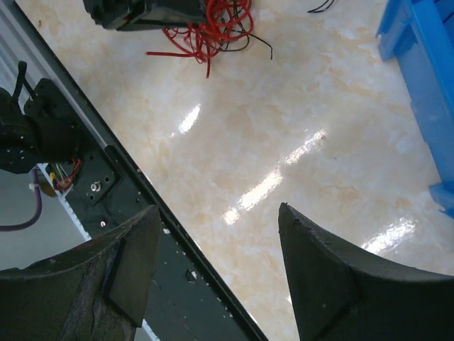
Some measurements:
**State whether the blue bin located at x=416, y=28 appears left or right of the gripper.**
I'd say right.

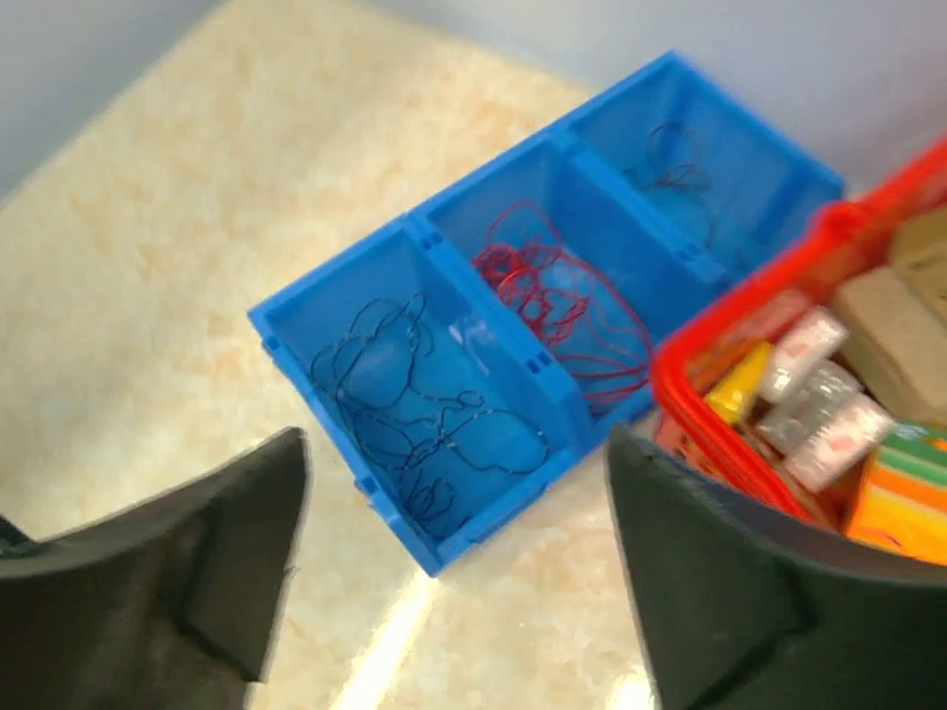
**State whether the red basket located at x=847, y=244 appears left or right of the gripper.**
I'd say right.

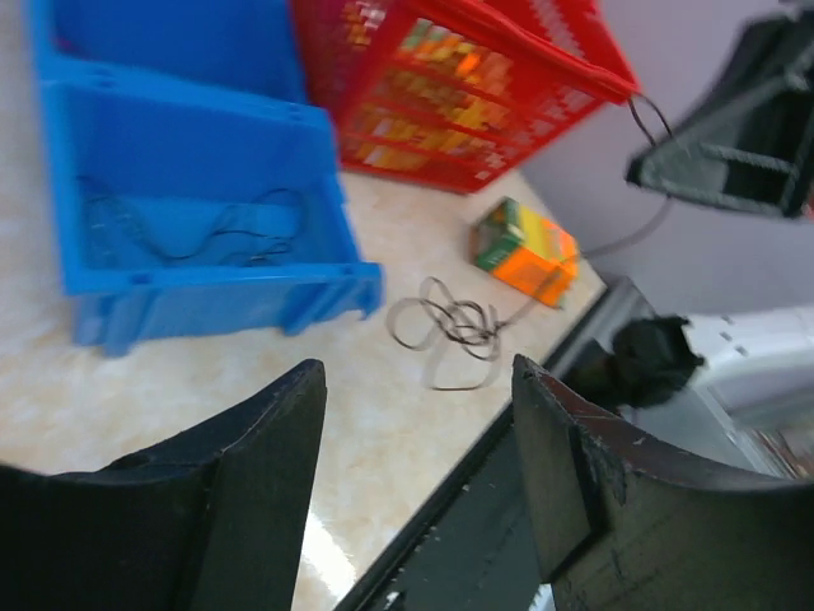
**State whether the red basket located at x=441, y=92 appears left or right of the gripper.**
I'd say right.

